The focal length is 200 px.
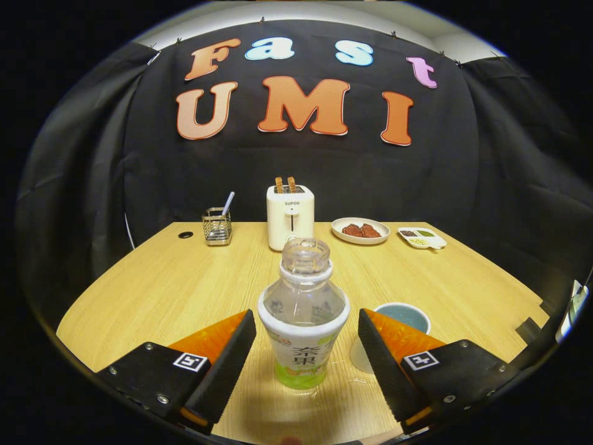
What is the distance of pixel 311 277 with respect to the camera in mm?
107

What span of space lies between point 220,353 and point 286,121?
2.482ft

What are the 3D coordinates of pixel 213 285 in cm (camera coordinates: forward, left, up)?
(34.6, 16.0, -13.6)

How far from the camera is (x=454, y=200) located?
0.773 m

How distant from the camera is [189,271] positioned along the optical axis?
38.6 centimetres

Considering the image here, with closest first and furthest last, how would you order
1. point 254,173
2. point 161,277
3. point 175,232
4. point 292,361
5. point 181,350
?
point 181,350 → point 292,361 → point 161,277 → point 175,232 → point 254,173

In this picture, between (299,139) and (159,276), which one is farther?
(299,139)

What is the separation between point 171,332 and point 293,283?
10.38 inches

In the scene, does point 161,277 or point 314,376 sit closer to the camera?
point 314,376

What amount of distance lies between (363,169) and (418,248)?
398 millimetres

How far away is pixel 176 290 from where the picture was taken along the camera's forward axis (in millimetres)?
320

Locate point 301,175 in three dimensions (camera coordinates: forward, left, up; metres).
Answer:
(0.721, -0.018, 0.198)

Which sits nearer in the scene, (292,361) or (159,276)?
(292,361)

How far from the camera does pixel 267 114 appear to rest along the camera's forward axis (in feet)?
2.086

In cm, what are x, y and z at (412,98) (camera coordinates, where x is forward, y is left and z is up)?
(61.5, -49.7, 63.8)

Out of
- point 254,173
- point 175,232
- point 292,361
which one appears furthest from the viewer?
point 254,173

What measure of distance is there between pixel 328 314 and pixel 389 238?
0.540 meters

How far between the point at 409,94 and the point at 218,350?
1048 mm

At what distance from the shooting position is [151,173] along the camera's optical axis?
0.693 m

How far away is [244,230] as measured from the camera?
61.4 cm

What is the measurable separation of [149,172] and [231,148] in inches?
16.15

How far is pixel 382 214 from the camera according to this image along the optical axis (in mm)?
788

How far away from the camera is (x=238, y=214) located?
0.768 meters
